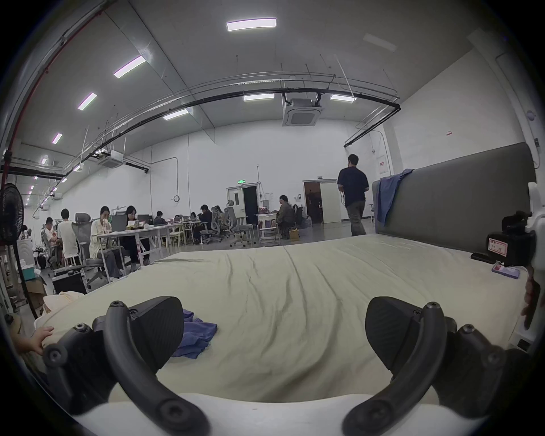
Q1. The spot at <311, 339>: more than 0.57 m from the lens or not?
A1. nope

Q2. The spot at <377, 101>: more than 1 m from the lens or not?
A2. yep

Q3. The spot at <234, 302>: more than 0.31 m from the lens or not?
A3. yep

